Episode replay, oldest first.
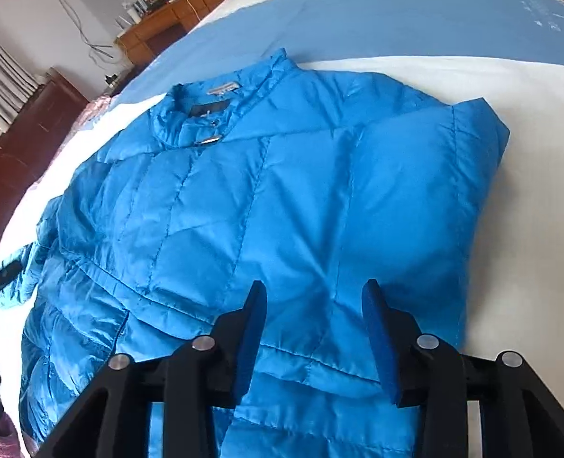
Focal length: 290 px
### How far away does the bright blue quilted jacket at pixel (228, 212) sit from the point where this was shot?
17.0 cm

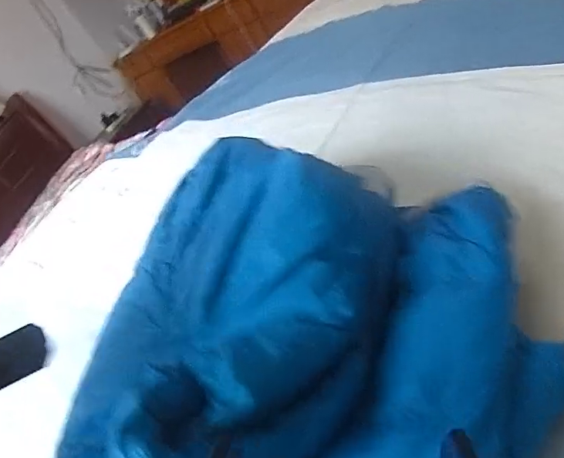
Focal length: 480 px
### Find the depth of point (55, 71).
253.0 cm

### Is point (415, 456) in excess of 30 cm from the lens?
no

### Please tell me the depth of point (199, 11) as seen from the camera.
237.3 cm

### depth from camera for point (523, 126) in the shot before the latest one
13.5 cm

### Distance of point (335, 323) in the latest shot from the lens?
17.6 cm

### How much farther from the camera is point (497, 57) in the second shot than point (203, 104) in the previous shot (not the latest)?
15.9 cm

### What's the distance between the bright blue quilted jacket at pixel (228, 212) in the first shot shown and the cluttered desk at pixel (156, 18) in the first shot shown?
250.5 cm

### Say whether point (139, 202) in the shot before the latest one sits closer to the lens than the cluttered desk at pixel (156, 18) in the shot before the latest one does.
yes

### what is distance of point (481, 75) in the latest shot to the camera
41.9 cm

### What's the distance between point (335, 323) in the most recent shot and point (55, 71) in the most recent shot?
292.5 cm

